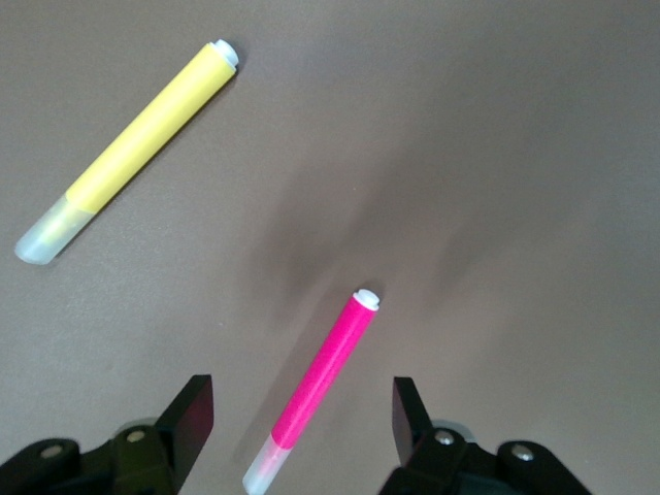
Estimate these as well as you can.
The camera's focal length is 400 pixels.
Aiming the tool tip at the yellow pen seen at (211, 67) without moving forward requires 4.0cm to the left and 13.5cm up.
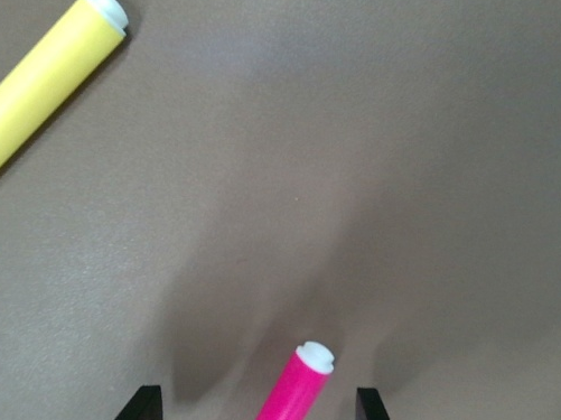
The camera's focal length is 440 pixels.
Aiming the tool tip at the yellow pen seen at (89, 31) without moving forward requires 5.1cm to the left and 12.9cm up.
